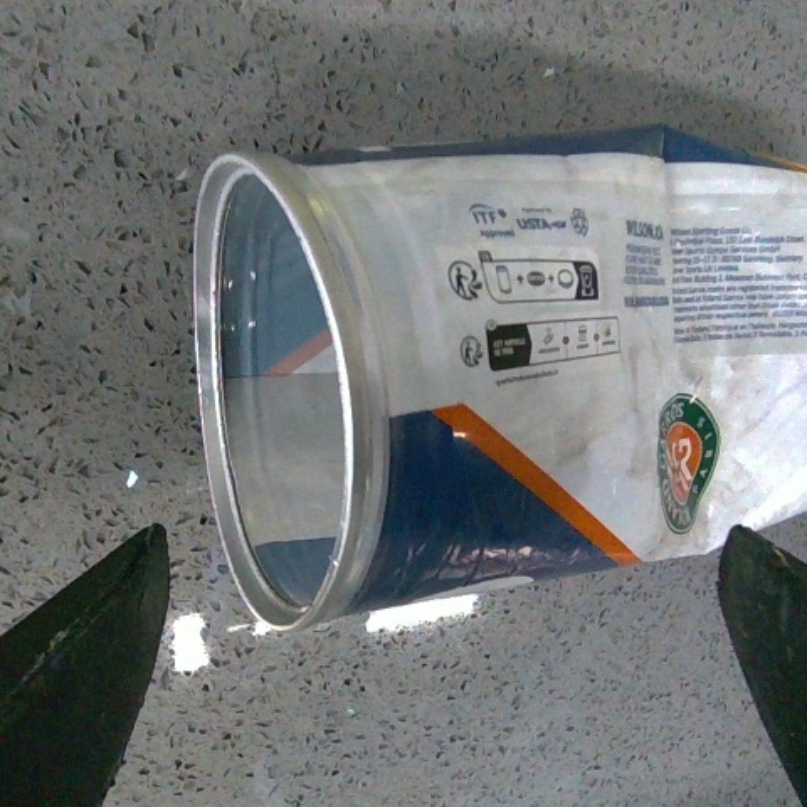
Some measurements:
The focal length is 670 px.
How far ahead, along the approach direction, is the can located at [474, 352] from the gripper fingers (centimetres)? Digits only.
1.4
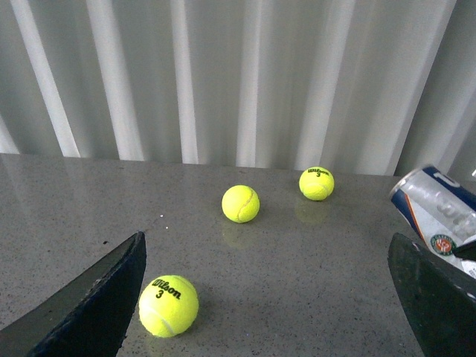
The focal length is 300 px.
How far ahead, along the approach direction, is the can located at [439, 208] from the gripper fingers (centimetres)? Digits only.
20.5
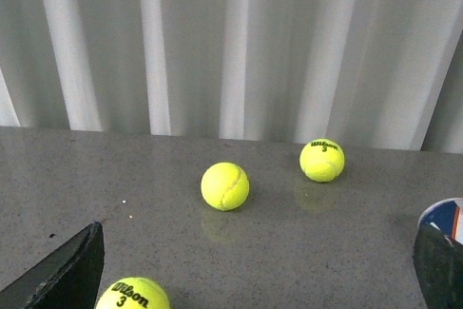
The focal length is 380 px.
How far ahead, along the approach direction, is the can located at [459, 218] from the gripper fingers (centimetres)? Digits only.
23.5
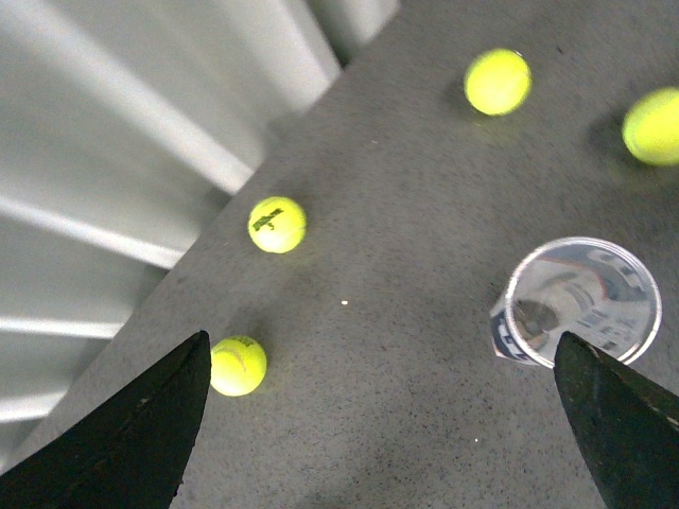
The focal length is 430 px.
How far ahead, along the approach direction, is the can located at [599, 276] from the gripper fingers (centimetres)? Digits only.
15.4
